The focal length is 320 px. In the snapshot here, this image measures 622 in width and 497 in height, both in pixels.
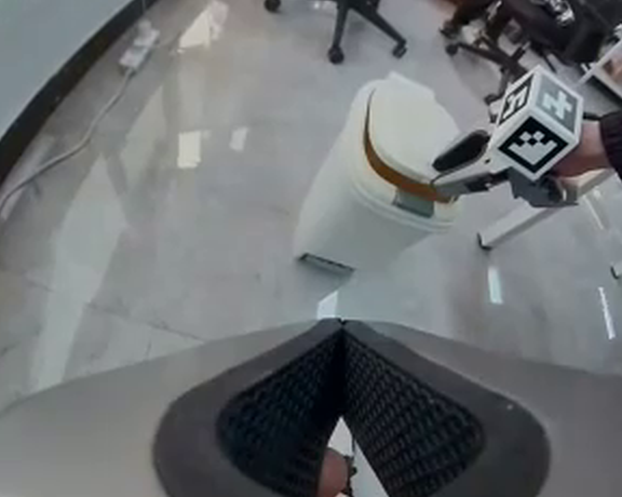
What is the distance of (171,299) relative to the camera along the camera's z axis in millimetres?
674

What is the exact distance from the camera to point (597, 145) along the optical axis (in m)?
0.248

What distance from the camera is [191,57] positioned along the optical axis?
881 millimetres

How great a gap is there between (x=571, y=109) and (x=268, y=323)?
0.656 m

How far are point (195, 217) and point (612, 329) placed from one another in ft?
5.214

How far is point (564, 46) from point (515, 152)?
1421 mm

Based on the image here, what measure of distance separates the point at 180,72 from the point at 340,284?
0.762 m

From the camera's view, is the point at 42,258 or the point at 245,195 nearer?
the point at 42,258

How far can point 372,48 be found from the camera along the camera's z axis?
1196 millimetres

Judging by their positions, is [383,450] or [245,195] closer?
[383,450]

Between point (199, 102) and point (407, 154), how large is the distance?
65.6 centimetres

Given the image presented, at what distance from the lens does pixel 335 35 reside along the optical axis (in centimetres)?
102.8

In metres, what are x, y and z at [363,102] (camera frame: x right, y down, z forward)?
(0.088, -0.241, 0.500)

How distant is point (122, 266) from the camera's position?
656mm

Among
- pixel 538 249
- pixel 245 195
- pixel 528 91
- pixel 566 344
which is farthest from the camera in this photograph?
pixel 538 249

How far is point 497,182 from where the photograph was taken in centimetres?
33.8

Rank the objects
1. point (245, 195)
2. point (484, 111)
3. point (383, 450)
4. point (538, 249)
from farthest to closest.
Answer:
point (484, 111)
point (538, 249)
point (245, 195)
point (383, 450)

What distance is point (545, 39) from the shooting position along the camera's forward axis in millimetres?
1031

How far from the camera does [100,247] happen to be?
2.133 ft

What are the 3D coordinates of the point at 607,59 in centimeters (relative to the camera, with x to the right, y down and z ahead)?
(287.2, -163.4, 205.0)

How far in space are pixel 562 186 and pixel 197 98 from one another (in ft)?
2.926

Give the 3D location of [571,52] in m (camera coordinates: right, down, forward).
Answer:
(1.155, -0.795, 1.003)
